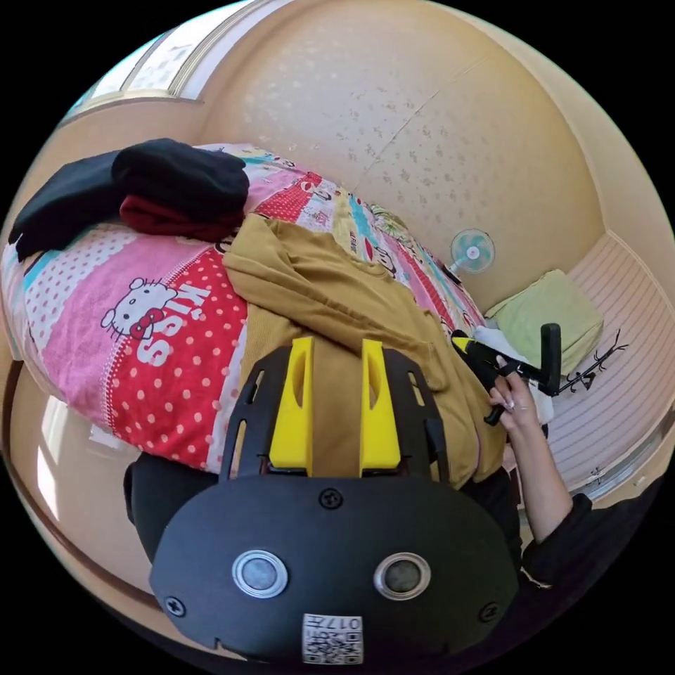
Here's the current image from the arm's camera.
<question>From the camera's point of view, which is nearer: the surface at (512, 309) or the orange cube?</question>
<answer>Not visible.</answer>
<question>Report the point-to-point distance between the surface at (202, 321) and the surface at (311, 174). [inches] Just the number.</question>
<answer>59.6</answer>
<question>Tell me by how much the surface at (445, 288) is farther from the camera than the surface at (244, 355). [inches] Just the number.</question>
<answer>36.3</answer>
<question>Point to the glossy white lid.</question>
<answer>Glossy white lid not visible.</answer>
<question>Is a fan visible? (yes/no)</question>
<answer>Yes.</answer>
